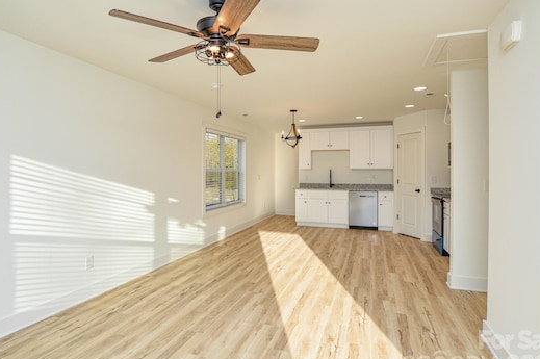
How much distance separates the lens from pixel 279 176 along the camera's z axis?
8.76 meters

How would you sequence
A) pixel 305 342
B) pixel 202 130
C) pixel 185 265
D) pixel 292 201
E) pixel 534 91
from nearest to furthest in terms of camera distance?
pixel 534 91
pixel 305 342
pixel 185 265
pixel 202 130
pixel 292 201

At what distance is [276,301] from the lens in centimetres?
311

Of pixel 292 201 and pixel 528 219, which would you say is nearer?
pixel 528 219

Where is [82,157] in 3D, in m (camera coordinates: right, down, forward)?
(-1.85, -0.22, 2.97)

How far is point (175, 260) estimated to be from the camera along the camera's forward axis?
433cm

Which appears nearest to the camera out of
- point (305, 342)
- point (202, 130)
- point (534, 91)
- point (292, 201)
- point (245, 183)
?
point (534, 91)

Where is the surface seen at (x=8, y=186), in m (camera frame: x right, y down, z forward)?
(-2.07, 0.06, 2.35)

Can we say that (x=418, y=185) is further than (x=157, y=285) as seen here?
Yes

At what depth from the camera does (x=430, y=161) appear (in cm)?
569

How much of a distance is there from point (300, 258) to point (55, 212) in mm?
3163

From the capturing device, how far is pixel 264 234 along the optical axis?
20.6 feet

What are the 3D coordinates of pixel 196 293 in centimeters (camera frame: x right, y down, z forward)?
(-78, 119, 325)

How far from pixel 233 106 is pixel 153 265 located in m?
2.72

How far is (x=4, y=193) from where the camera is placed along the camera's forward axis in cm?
232

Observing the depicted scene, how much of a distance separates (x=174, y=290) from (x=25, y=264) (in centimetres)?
138

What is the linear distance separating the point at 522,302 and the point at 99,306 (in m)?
3.27

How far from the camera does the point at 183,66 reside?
3107 mm

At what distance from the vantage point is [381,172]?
7463 millimetres

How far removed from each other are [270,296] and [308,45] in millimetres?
2434

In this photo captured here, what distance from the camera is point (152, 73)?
131 inches

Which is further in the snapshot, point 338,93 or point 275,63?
point 338,93

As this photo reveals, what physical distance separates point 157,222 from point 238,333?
2.06 meters
